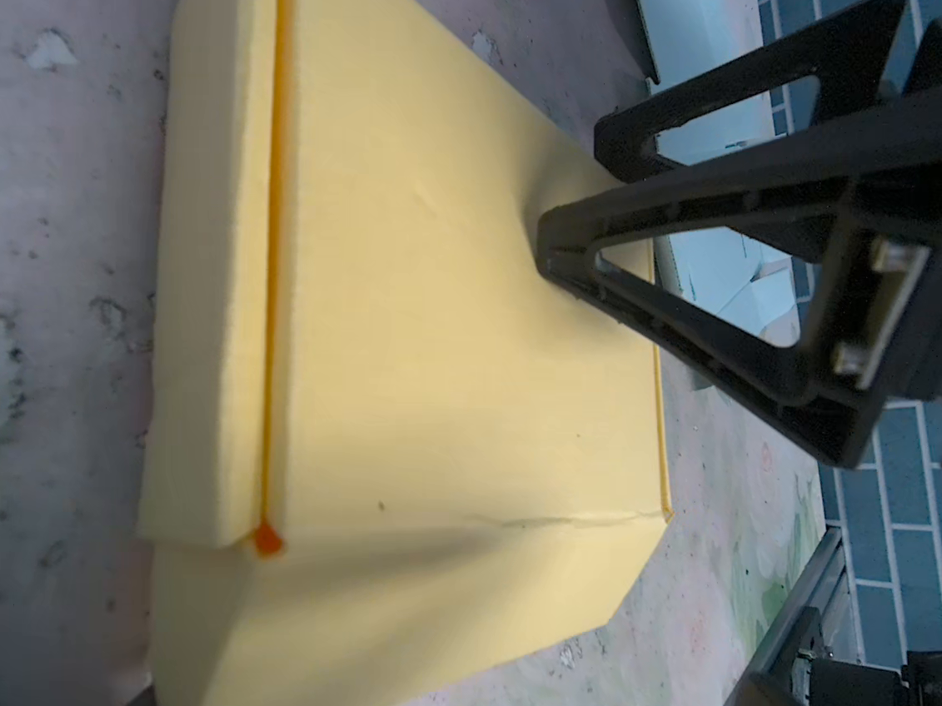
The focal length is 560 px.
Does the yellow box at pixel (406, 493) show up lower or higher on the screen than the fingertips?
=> higher
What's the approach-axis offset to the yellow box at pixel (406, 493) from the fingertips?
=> 16 millimetres
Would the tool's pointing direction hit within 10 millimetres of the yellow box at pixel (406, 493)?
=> no
